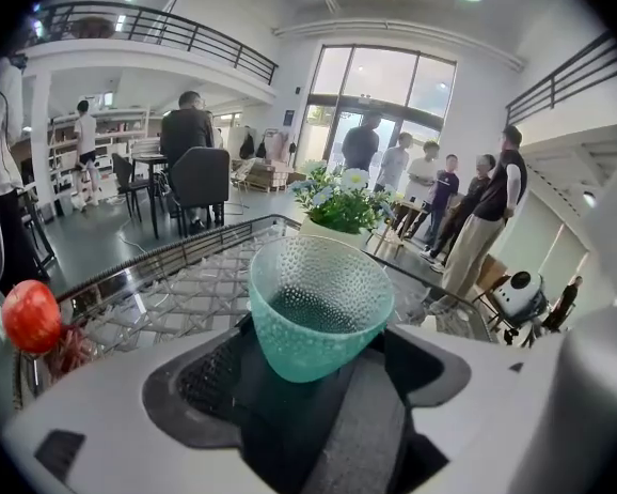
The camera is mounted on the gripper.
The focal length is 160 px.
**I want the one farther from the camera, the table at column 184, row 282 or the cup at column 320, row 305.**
table

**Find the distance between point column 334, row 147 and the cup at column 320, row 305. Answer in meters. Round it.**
4.4

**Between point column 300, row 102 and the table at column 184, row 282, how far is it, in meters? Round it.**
4.9

